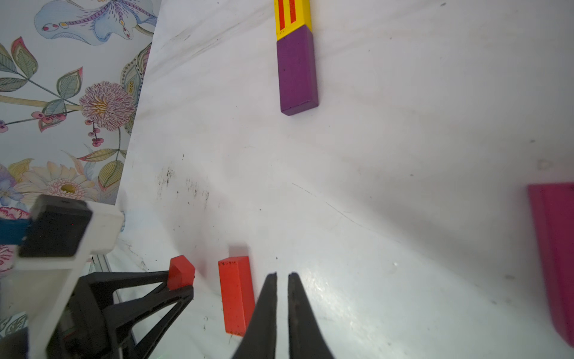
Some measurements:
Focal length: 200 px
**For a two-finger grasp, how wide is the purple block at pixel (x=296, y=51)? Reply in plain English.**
The true width of the purple block at pixel (x=296, y=51) is 3.1 cm.

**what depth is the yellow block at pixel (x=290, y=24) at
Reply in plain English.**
The yellow block at pixel (x=290, y=24) has a depth from the camera of 16.3 cm.

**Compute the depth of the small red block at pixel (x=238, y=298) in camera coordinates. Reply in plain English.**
The camera is separated from the small red block at pixel (x=238, y=298) by 17.9 cm.

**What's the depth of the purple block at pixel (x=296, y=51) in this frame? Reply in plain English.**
The camera is separated from the purple block at pixel (x=296, y=51) by 15.8 cm.

